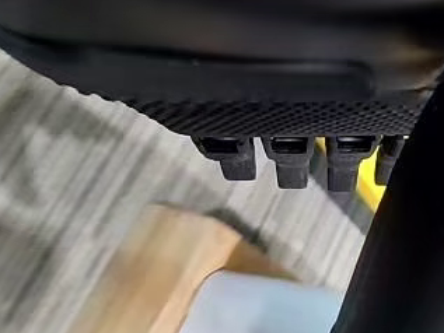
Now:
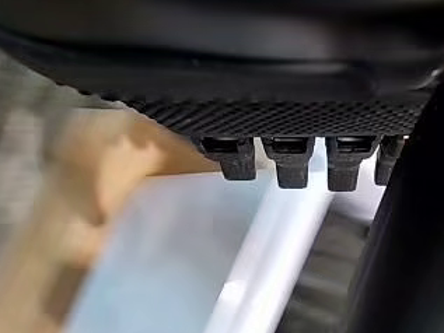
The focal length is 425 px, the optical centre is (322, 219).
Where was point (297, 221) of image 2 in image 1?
out of view
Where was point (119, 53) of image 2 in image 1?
on the gripper
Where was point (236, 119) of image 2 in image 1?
on the gripper
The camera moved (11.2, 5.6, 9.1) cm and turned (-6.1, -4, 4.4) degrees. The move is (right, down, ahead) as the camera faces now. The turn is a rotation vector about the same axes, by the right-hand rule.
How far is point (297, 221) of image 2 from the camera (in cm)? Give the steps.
Same point in image 1: out of view, so can't triangulate
Estimated depth ~ 24.7 cm
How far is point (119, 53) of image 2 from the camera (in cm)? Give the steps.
Same point in image 1: it moves with the camera, so can't triangulate
Estimated depth ~ 5.2 cm
